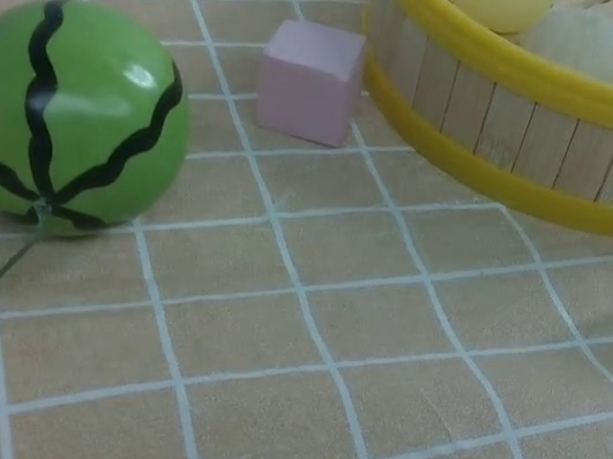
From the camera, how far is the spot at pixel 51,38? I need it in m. 0.332
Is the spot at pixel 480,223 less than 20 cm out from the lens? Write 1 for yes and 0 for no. 0
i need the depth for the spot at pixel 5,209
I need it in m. 0.350
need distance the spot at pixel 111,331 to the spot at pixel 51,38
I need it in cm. 9.3
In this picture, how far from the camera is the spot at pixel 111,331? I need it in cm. 34.4
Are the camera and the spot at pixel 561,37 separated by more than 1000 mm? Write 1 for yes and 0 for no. 0
